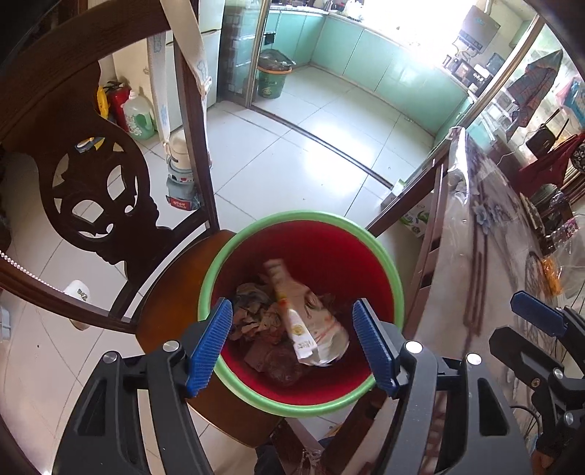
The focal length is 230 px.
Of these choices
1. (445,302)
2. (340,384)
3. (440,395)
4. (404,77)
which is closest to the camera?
(440,395)

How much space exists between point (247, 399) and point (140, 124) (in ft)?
4.823

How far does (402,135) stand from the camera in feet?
5.622

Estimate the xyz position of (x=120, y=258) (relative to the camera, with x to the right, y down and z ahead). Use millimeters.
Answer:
(-291, 21, 297)

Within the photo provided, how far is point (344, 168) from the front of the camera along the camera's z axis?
1.301 m

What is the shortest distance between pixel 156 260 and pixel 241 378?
315mm

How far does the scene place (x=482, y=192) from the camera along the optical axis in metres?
0.321

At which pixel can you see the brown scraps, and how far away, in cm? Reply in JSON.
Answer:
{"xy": [256, 318], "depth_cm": 31.6}

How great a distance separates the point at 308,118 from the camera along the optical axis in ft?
4.784

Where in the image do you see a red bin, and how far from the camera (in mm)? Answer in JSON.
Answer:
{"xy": [304, 216], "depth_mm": 283}

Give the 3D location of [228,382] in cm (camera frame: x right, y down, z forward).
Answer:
(-6.2, 13.0, 18.0)

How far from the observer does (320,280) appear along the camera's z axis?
0.380m

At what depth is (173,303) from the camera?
0.433 metres

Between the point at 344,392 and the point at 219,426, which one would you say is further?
the point at 219,426

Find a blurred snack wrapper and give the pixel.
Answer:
(304, 322)

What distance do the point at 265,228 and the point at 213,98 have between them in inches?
59.92

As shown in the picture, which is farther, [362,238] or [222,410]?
[222,410]

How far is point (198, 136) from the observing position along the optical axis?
301 millimetres

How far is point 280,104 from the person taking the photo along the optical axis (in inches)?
58.09

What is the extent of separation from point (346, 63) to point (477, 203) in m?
2.475
